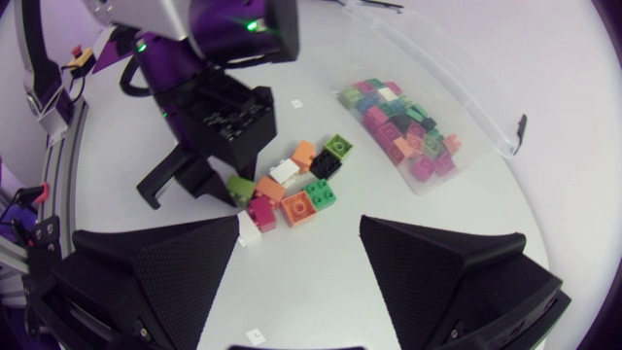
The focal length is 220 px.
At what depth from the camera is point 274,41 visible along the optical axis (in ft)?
0.36

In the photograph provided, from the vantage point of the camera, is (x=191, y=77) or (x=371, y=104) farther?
(x=371, y=104)

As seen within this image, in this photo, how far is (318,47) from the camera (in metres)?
0.48

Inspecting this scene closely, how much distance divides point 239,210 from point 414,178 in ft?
0.80

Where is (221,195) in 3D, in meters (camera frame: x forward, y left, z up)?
(0.211, 0.082, -0.032)

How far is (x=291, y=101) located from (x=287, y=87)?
0.122ft

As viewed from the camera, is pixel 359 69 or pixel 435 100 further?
pixel 359 69

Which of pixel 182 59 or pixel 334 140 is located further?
pixel 334 140

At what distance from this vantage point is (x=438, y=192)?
0.31 metres

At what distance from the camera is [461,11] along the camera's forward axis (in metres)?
0.36

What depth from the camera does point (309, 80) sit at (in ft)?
1.33

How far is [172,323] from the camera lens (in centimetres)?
4.6

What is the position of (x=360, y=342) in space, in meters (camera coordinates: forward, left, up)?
(0.188, -0.067, -0.208)

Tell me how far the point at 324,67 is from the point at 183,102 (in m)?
0.36

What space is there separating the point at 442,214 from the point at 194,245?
0.35 metres

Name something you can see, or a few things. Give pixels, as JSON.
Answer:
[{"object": "clear container", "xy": [486, 122]}]

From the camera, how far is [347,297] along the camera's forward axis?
21.8 cm

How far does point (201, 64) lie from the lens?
0.14 meters
